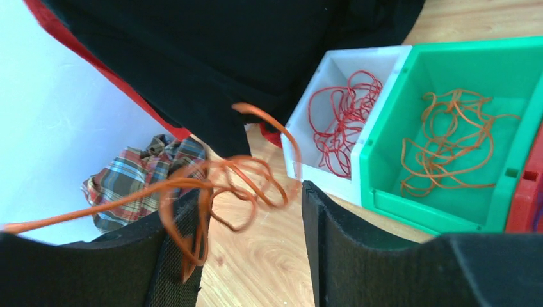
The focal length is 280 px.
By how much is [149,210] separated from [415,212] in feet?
1.542

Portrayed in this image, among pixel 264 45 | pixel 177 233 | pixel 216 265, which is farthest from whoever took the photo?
pixel 216 265

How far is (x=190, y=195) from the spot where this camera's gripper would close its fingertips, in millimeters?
42

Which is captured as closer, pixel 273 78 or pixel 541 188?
pixel 541 188

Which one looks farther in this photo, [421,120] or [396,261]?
[421,120]

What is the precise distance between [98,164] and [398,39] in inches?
26.58

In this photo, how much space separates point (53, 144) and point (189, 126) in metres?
0.462

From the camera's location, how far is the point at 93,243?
65 mm

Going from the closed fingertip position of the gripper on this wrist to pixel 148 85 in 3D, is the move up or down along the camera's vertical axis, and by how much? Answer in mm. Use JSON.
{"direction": "up", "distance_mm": 89}

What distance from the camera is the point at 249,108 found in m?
0.357

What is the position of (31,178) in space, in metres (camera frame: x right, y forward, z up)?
(-0.504, 0.579, -0.056)

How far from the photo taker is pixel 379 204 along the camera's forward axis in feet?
0.930

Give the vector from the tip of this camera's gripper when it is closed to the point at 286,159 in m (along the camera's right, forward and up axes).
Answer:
(0.030, 0.231, 0.009)

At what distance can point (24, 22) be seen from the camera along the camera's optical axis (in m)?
0.520

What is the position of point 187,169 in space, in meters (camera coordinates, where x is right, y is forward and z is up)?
(-0.167, 0.568, -0.036)

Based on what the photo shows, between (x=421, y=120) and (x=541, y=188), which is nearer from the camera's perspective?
(x=541, y=188)

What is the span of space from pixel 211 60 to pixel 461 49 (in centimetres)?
26.2

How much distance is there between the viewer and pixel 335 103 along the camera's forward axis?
1.317ft

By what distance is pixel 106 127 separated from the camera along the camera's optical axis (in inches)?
25.30

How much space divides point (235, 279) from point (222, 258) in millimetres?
49

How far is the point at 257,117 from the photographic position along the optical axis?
43.2 centimetres

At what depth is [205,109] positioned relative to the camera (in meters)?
0.319

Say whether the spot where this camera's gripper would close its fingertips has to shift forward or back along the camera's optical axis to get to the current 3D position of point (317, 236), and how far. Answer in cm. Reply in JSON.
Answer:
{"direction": "back", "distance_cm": 4.5}

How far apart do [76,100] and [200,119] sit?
1.459ft

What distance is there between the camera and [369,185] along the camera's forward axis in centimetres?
28.3

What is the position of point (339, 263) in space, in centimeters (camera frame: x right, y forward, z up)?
(1.9, 7.4, -3.0)

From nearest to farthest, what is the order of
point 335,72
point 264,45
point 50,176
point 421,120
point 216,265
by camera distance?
1. point 421,120
2. point 264,45
3. point 335,72
4. point 216,265
5. point 50,176
